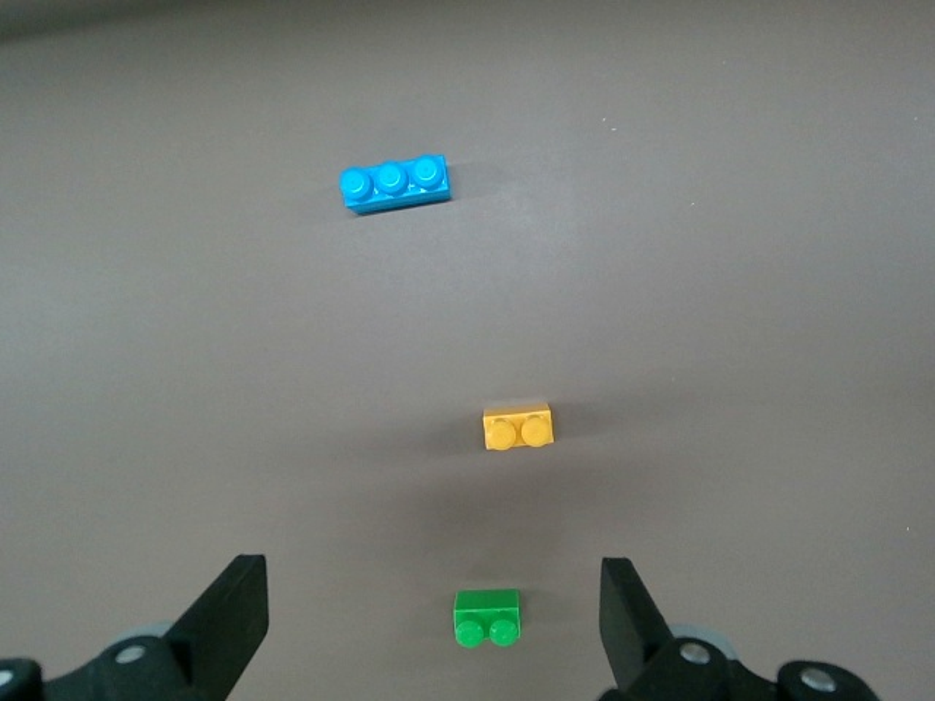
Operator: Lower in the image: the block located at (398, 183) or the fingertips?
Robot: The fingertips
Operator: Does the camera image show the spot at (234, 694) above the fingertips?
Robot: No
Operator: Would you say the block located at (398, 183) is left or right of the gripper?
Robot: Left
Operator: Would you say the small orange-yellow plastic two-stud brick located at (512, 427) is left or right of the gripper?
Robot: Right
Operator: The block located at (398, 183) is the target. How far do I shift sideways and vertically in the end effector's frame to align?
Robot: 5.5 cm to the left; 18.4 cm up
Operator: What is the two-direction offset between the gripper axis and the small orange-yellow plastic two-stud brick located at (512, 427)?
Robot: 4.5 cm to the right; 3.0 cm down
